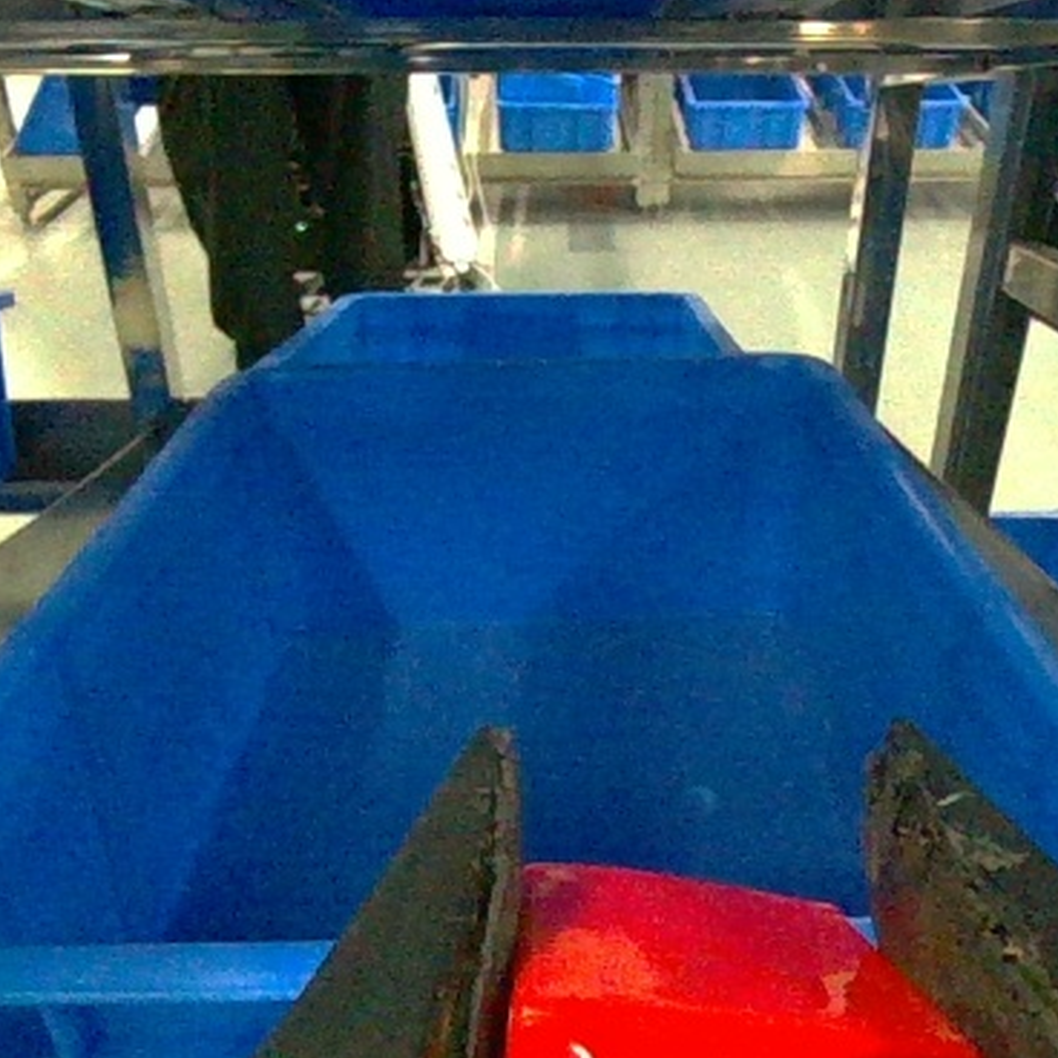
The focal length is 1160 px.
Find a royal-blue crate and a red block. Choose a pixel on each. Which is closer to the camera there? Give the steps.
Royal-blue crate: at (516, 619), depth ≈ 69.0 cm
Red block: at (728, 1016), depth ≈ 7.2 cm
Comparison: 7.2 < 69.0
Closer to the camera: red block
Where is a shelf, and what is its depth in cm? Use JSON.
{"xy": [1004, 257], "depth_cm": 97.6}
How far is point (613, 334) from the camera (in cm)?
105.4
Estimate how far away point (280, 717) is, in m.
0.601
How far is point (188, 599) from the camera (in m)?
0.492
